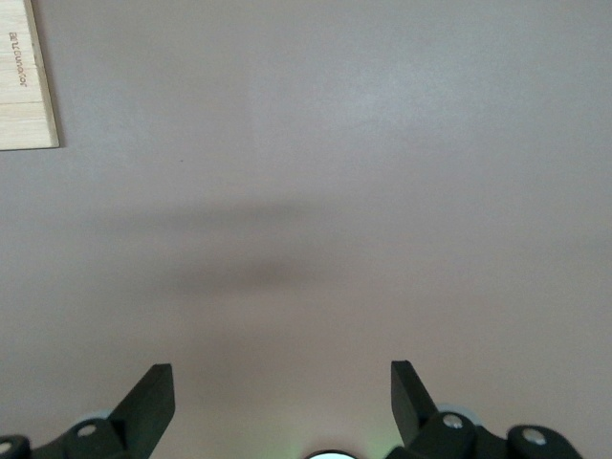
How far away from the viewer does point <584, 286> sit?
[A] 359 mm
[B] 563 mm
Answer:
[B]
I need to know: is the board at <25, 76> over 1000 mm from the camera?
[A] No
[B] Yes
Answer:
[A]
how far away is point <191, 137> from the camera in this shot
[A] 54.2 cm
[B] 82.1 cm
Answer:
[A]
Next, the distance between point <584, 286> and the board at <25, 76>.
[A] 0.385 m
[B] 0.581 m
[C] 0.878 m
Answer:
[C]
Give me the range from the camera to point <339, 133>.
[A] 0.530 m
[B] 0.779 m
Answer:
[A]
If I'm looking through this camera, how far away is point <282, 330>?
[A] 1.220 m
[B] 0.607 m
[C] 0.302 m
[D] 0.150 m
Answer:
[B]
